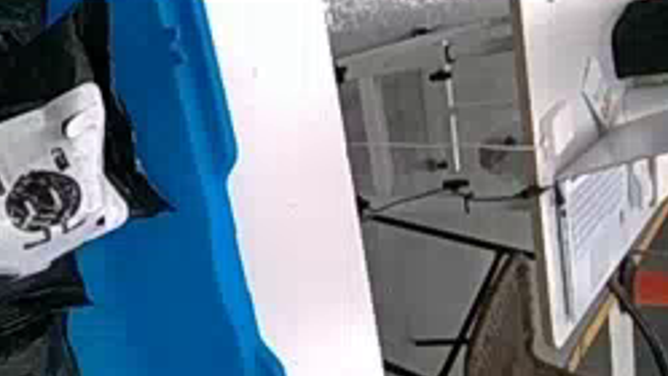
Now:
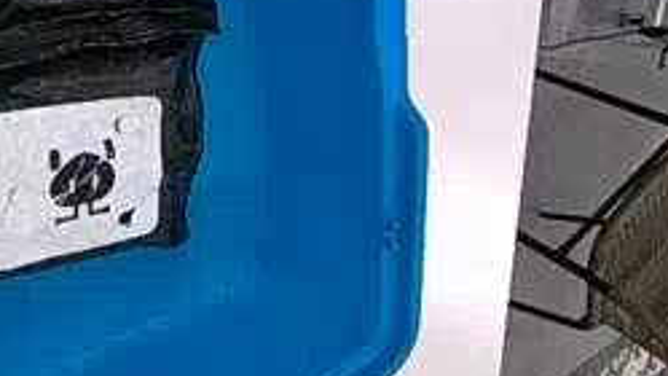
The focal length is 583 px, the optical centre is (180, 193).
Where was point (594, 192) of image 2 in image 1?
[452, 316]
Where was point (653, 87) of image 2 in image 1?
[470, 215]
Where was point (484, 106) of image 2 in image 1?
[332, 300]
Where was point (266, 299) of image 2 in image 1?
out of view
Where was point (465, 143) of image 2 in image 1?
[324, 336]
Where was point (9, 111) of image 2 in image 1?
out of view
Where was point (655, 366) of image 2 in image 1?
out of view
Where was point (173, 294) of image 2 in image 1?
out of view
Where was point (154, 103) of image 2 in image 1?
out of view
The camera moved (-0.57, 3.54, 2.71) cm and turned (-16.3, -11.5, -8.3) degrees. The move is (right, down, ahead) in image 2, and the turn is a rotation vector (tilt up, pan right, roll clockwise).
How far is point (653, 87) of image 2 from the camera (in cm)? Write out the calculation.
Match in image 1: (470, 215)
Lens distortion: small
Without the rotation = (470, 215) rotated by (16.3, 11.5, 8.3) degrees = (649, 96)
Shift in y = 96 - 87 = 9 px, too small to triangulate
Depth ≈ 199.0 cm
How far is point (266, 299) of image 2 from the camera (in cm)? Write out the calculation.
Match in image 1: out of view, so can't triangulate
Depth ≈ 28.7 cm
